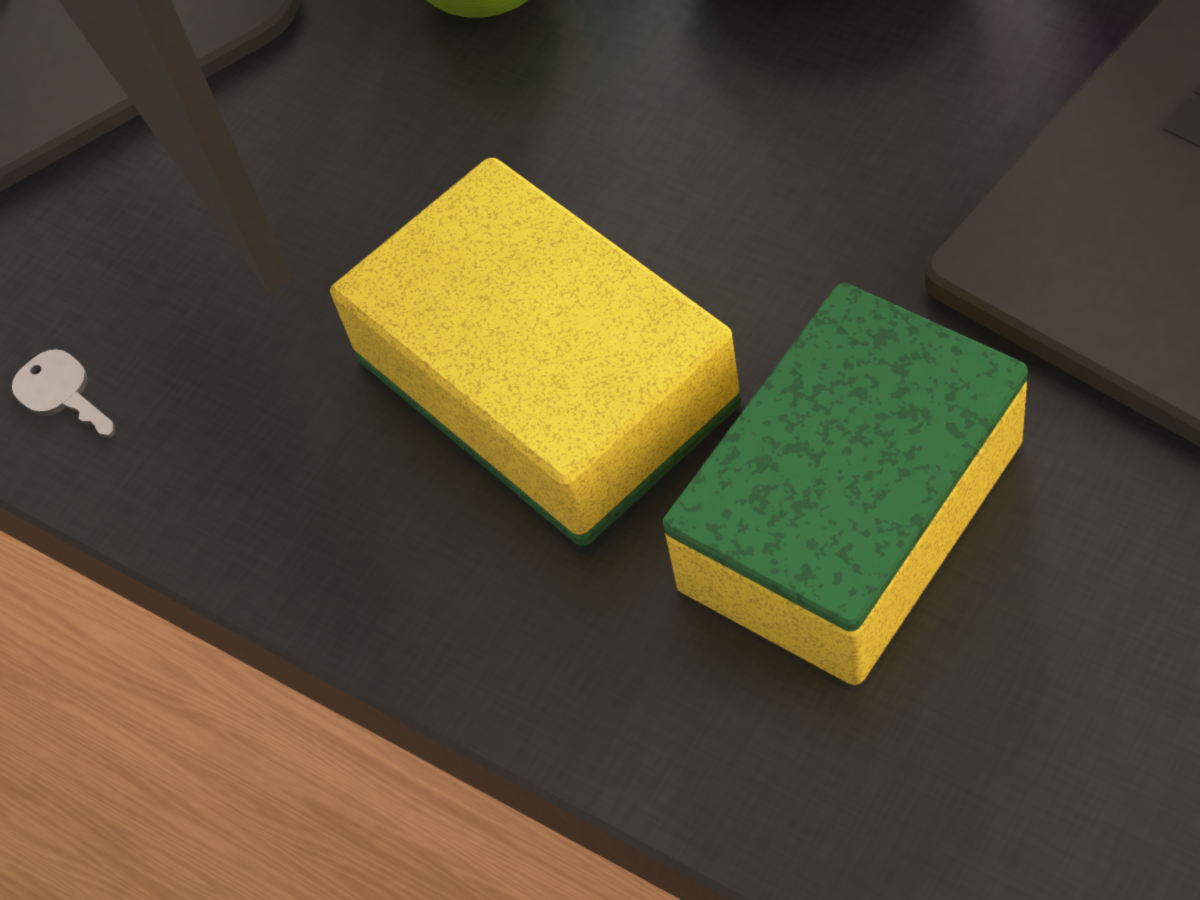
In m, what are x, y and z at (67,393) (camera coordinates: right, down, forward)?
(-0.178, -0.019, 0.669)

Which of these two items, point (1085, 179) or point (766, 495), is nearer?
point (766, 495)

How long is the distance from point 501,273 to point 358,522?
3.54 inches

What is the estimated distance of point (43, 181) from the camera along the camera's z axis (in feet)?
2.382

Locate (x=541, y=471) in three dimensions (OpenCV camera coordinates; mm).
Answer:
(-17, 6, 588)

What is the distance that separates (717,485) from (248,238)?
0.487 feet

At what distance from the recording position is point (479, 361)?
1.992ft

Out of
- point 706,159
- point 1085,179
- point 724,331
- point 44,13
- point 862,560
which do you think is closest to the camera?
point 862,560

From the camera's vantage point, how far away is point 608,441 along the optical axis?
586 millimetres

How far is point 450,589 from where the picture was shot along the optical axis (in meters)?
0.612

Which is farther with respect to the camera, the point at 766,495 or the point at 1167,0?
the point at 1167,0

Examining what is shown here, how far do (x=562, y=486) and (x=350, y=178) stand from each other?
0.180m

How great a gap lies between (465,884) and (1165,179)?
0.838 m

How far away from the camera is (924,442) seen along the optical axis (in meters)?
0.570

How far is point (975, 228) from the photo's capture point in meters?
0.643

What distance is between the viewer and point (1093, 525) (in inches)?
23.37

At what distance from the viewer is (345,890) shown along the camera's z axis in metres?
1.350
